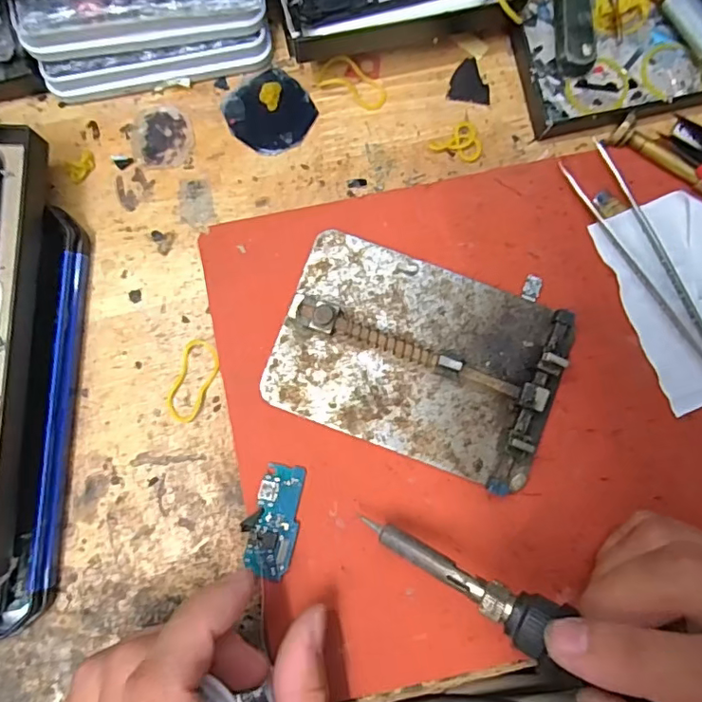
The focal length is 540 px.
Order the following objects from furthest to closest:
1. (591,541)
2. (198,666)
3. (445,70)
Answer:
(445,70)
(591,541)
(198,666)

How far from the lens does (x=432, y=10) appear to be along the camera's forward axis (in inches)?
8.65

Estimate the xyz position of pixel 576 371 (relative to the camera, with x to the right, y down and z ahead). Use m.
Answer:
(0.097, 0.009, 0.232)

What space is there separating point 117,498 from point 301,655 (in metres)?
0.101

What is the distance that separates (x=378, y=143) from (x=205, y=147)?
0.257 ft

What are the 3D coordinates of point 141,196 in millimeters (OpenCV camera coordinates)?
(-93, -69, 241)

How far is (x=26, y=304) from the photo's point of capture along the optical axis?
8.28 inches

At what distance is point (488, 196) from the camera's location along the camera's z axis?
0.238 meters

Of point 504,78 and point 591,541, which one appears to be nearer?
point 591,541

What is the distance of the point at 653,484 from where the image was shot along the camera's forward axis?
228 millimetres

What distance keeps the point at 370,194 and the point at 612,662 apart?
0.193 meters

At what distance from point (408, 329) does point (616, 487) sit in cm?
11.0

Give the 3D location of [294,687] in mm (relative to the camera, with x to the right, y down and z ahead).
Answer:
(-20, 118, 189)

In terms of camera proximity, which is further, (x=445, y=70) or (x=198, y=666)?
(x=445, y=70)

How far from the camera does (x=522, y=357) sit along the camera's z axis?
0.752 ft

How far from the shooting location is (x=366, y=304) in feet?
0.759

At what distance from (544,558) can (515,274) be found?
12.0 centimetres

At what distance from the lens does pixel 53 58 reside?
22.4 cm

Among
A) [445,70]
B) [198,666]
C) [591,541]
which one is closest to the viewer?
[198,666]

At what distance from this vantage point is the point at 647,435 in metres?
0.230

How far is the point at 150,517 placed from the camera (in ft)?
0.755

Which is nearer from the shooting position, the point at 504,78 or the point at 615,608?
the point at 615,608

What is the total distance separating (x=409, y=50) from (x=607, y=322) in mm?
152
